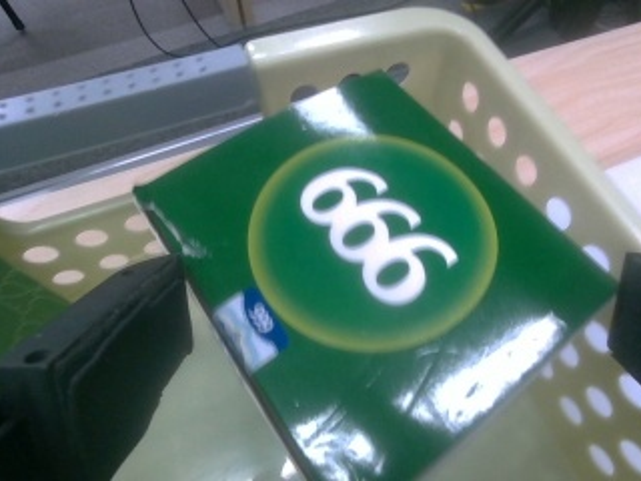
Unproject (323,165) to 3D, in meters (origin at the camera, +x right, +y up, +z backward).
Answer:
(0.001, 0.018, -0.103)

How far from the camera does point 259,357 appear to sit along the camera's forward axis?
8.3cm

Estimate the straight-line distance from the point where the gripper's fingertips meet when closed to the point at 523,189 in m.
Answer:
0.046

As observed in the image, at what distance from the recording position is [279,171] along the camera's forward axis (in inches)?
4.06

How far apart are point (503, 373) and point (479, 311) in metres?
0.013

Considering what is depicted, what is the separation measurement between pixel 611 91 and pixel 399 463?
27.7cm

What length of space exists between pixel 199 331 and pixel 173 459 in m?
0.043

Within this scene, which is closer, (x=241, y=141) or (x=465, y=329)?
(x=465, y=329)

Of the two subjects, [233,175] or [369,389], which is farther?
[233,175]

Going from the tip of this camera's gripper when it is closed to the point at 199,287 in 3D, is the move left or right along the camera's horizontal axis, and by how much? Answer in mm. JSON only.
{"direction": "left", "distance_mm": 43}

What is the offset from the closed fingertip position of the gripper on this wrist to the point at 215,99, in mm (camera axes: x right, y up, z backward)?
(-46, 44, -4)

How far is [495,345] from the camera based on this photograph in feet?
0.269

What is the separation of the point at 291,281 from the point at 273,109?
0.181 feet

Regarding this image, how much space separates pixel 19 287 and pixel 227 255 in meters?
0.071

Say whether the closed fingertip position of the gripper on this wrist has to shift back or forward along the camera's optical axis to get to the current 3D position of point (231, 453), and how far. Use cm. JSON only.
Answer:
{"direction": "forward", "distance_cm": 3.4}

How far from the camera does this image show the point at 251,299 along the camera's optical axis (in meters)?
0.089

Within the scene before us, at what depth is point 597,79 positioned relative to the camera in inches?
10.18

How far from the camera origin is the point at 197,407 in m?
0.153

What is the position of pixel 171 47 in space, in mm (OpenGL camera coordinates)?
(-396, 517, -1194)

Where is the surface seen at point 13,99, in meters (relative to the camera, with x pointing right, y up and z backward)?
(-0.073, 0.033, -0.109)

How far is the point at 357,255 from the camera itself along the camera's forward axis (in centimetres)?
9.2

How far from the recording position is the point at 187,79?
11.2cm

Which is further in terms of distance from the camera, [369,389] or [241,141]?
[241,141]

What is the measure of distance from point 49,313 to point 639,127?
0.982 feet

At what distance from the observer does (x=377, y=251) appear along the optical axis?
0.302ft
